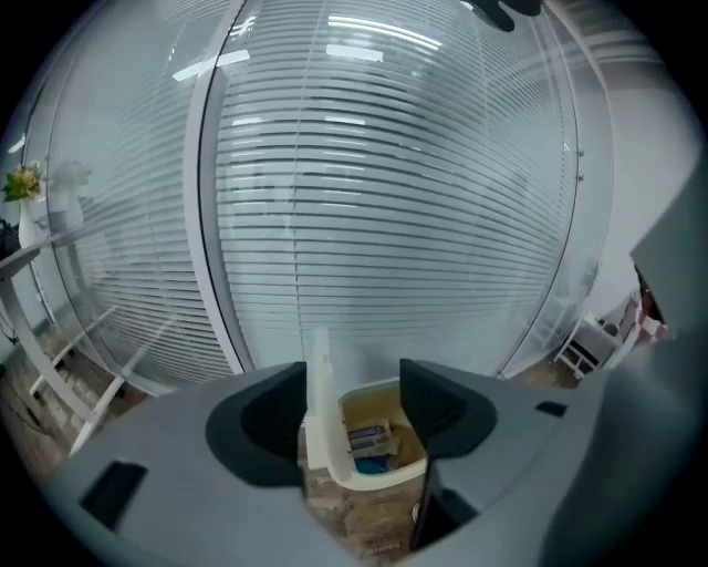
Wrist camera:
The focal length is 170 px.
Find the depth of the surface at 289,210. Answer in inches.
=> 9.3 inches
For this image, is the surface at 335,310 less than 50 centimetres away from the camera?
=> Yes
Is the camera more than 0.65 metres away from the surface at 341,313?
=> No
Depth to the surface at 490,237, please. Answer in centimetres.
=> 30.0 centimetres
